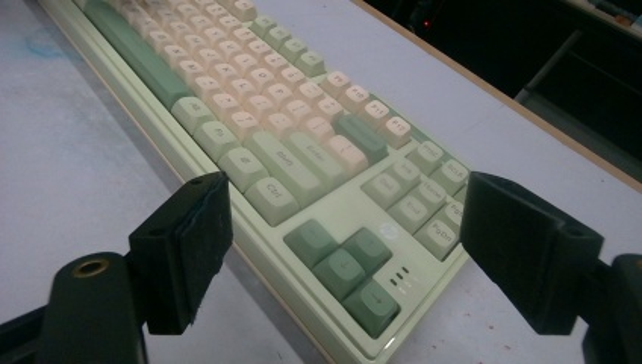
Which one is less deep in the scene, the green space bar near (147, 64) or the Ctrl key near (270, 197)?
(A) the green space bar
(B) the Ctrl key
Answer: B
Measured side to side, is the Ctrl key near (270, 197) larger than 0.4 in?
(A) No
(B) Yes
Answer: B
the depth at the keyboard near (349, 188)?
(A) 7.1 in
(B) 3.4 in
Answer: A
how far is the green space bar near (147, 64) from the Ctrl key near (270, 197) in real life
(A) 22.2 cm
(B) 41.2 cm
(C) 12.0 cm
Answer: C
